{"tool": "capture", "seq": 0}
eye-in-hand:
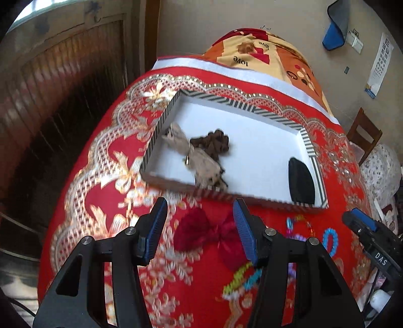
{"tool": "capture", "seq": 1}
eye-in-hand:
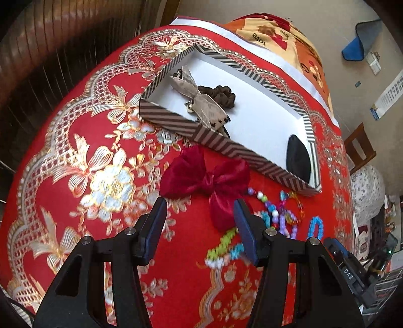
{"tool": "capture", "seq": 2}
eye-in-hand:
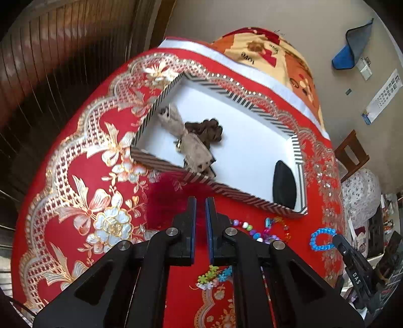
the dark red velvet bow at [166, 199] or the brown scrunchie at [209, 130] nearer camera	the dark red velvet bow
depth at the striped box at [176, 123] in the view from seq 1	7 inches
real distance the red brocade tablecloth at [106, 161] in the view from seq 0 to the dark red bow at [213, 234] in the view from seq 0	8 inches
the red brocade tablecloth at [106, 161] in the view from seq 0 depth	9 inches
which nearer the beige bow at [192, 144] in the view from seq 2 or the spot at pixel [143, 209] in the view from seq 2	the spot at pixel [143, 209] in the view from seq 2
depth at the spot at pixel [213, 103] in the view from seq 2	13 inches
